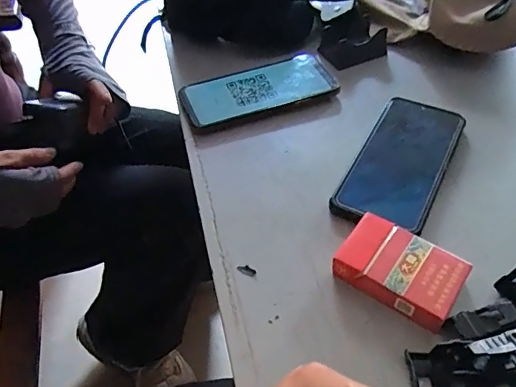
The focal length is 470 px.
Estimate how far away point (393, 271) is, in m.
0.346
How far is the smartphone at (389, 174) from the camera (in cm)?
43.8
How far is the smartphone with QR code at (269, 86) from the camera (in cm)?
51.5
